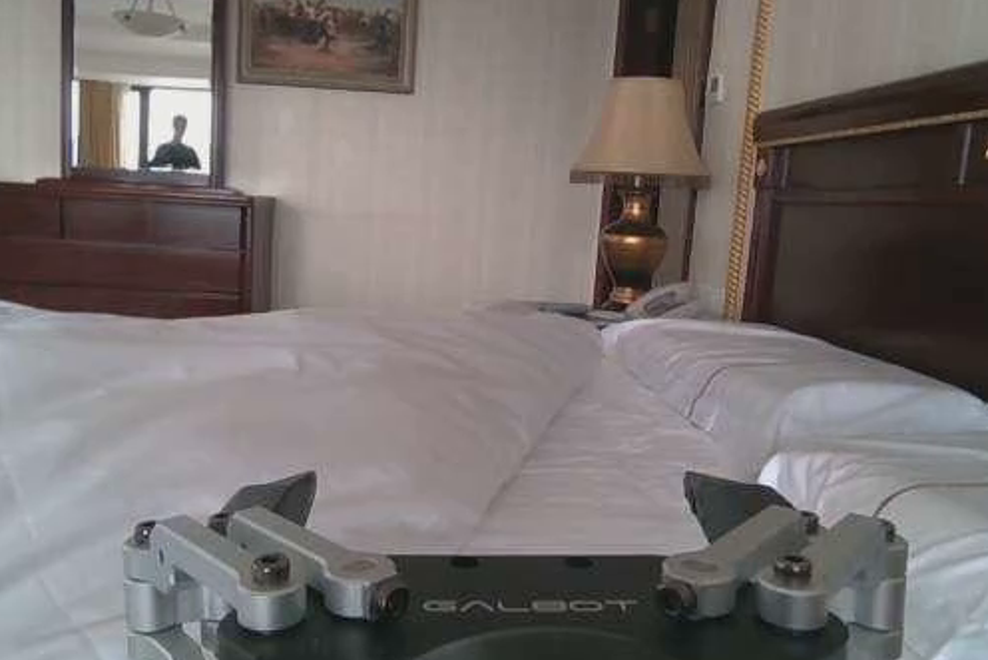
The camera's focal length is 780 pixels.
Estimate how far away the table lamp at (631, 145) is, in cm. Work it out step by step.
Actual size ≈ 59.1 cm
Edge pixels: (615, 78), (661, 262)
Apparent size = √((661 − 615)² + (262 − 78)²) = 190 px
Depth = focal length × actual size ÷ apparent size = 780 × 59.1 ÷ 190 = 242.6 cm
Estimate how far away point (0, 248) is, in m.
3.122
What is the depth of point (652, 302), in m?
2.206
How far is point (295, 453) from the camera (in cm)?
60.1
